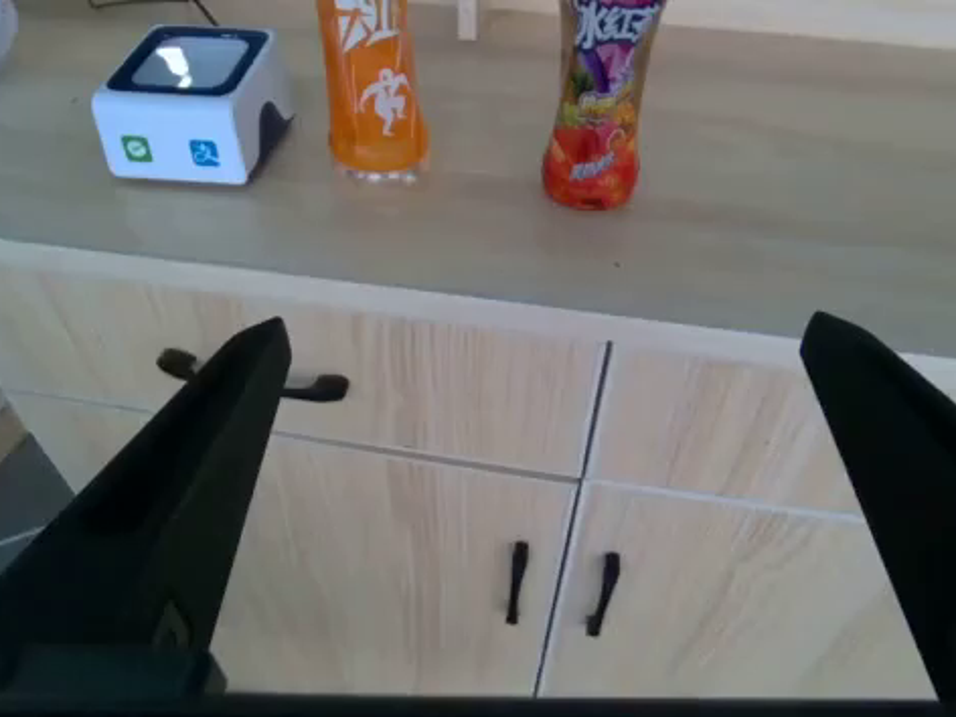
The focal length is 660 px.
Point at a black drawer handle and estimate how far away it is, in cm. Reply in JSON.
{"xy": [177, 363], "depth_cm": 44.0}
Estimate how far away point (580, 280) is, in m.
0.388
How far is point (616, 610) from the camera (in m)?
0.629
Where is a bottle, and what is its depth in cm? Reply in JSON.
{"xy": [375, 118], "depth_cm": 40.5}
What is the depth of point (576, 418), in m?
0.427
